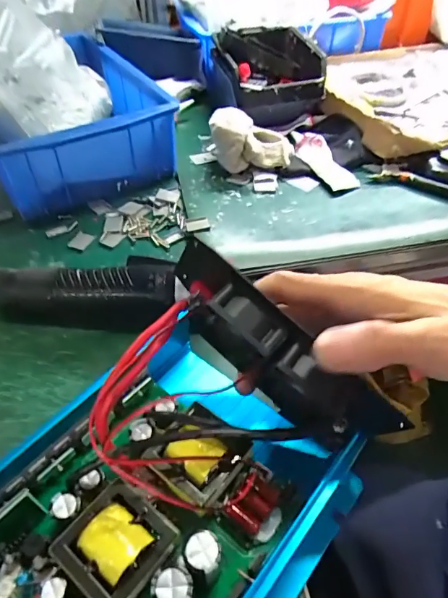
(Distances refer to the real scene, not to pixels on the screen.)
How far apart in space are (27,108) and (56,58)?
8.4cm

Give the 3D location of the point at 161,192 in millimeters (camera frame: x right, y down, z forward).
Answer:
(-69, -116, 458)

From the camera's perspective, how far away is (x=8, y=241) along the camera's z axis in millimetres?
403

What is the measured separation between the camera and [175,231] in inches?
16.74

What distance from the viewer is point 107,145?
415mm

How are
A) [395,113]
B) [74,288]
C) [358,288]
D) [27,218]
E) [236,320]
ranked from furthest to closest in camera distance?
[395,113], [27,218], [74,288], [358,288], [236,320]

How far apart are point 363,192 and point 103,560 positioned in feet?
1.414

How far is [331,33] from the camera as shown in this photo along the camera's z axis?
2.053ft

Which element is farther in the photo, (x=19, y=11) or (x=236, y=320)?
(x=19, y=11)

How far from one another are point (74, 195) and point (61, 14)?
33.6 cm

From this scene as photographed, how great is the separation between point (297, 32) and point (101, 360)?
535mm

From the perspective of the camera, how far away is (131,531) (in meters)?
0.187

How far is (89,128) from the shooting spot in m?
0.393

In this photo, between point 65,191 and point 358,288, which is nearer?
point 358,288

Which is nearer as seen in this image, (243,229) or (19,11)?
(243,229)

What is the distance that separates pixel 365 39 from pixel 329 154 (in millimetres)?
260

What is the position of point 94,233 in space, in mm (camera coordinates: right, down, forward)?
(-133, -66, 419)

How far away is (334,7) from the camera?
600 mm

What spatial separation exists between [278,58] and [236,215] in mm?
259

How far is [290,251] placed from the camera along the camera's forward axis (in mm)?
430

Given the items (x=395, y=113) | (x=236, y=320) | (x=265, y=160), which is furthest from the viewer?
(x=395, y=113)

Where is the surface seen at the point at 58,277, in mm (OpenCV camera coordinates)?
(-133, -17, 325)

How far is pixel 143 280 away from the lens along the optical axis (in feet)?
1.051
